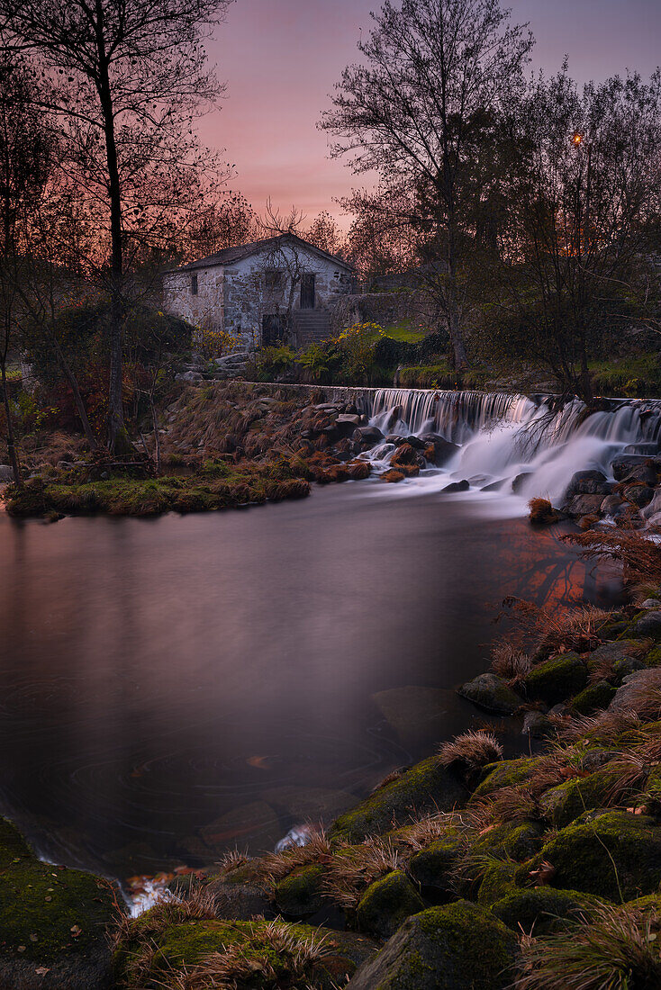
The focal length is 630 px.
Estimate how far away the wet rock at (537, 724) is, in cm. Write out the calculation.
Edge pixels: (522, 725), (553, 725)
True size ~ 28.4 cm
Size in pixels = 553 - 522 = 31 px
Depth = focal length * true size / size in pixels = 630 * 28.4 / 31 = 577.2 cm
